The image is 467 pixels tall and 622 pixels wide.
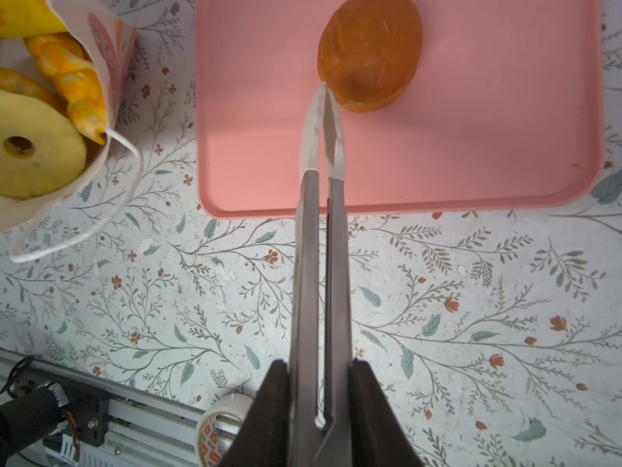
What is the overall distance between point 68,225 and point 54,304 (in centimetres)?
12.1

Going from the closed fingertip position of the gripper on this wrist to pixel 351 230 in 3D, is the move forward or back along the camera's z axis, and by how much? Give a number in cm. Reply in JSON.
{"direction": "forward", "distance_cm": 17.2}

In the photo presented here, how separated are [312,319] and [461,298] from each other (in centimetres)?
20.3

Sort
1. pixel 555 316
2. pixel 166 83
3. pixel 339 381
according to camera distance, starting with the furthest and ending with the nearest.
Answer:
pixel 166 83 > pixel 555 316 > pixel 339 381

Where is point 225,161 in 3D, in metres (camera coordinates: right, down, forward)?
(-0.101, -0.081, 0.312)

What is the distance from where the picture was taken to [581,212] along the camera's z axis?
20.3cm

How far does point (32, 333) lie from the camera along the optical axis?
44.7cm

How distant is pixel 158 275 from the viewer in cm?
35.6

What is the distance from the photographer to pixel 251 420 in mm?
68

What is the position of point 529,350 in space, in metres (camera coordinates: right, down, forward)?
(0.189, 0.094, 0.218)

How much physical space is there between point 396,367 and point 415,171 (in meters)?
0.180

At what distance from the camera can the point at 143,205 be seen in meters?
0.363

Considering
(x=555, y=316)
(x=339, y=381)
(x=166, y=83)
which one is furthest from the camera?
(x=166, y=83)

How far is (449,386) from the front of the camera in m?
0.240

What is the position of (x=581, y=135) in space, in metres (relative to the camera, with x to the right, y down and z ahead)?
(0.220, -0.074, 0.199)

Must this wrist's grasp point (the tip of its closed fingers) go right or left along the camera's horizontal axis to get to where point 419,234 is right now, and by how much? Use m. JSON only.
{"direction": "right", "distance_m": 0.101}

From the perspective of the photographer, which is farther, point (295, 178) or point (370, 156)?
point (295, 178)

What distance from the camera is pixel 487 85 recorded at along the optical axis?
0.221 m

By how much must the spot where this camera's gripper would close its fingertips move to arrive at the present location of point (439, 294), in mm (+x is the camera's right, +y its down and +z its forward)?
(118, 5, 146)

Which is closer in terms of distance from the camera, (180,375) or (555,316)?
(555,316)

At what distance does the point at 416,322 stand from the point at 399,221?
9.2 centimetres

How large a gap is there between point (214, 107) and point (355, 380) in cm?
32.4

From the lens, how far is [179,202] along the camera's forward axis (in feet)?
1.121

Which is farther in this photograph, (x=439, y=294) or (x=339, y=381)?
(x=439, y=294)

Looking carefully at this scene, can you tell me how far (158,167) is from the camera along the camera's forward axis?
0.353m

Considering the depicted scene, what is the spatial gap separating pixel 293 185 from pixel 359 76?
11.8 centimetres

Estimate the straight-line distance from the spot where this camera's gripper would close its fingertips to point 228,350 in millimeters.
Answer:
261
